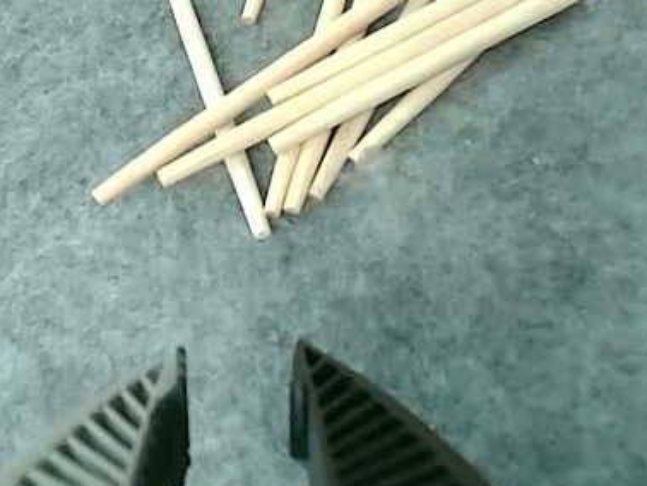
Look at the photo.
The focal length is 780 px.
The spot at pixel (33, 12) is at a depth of 19.0 centimeters.
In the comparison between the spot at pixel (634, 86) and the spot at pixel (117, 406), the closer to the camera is the spot at pixel (117, 406).
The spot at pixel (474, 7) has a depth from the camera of 15.6 centimeters.
